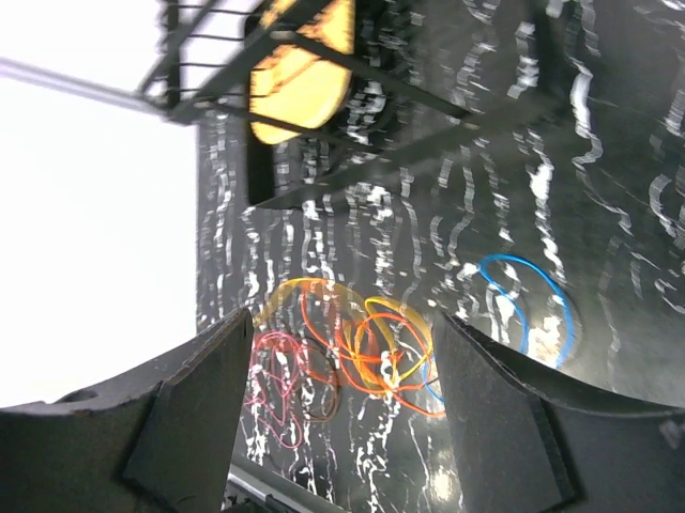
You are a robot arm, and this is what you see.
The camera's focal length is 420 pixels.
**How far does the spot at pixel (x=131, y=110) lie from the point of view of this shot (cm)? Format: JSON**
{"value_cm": 86.7}

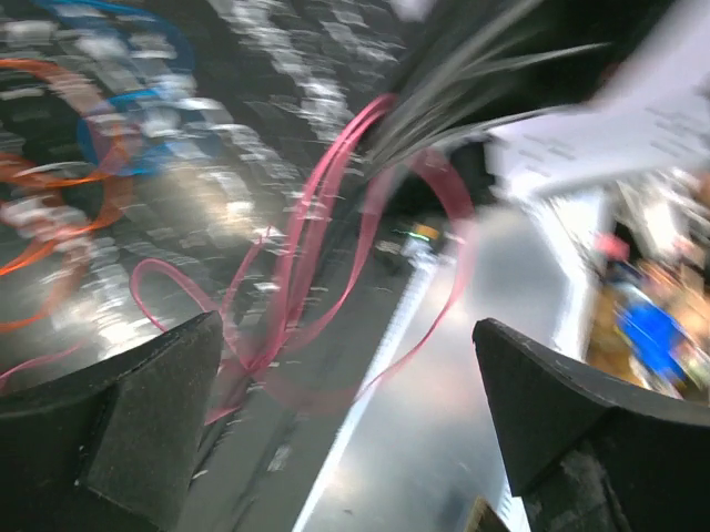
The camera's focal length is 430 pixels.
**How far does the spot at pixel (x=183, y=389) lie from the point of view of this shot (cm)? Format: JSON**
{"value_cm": 11.0}

